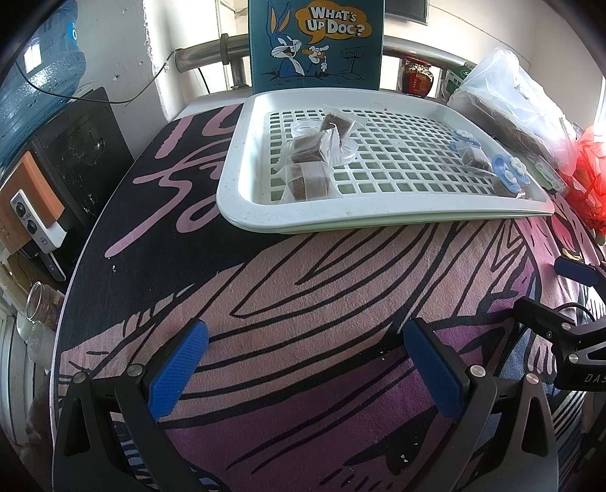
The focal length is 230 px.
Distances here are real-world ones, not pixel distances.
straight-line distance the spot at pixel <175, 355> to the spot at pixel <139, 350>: 5cm
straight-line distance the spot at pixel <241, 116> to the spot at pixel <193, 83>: 44cm
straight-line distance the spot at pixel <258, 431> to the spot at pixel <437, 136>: 33cm
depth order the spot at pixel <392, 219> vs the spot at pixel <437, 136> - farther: the spot at pixel <437, 136>
